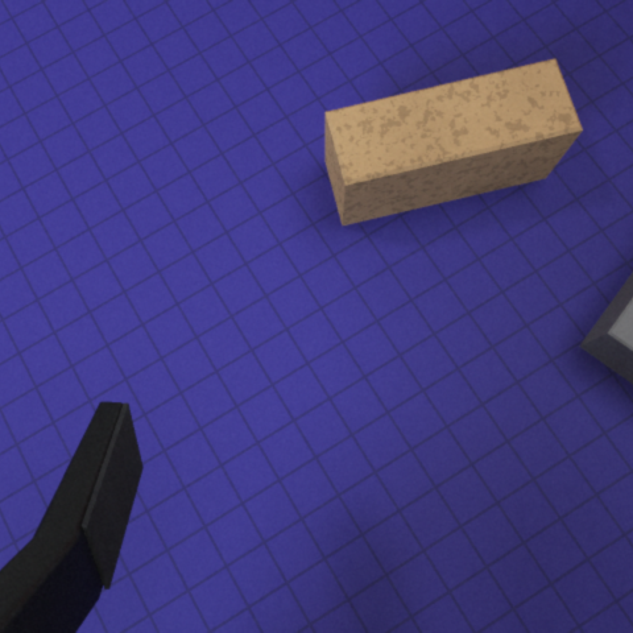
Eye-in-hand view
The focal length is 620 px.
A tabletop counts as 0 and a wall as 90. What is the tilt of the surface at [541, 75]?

0 degrees

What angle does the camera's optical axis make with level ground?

77 degrees

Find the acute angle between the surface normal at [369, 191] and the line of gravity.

90 degrees

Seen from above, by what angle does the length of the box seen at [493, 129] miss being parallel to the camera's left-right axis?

13 degrees

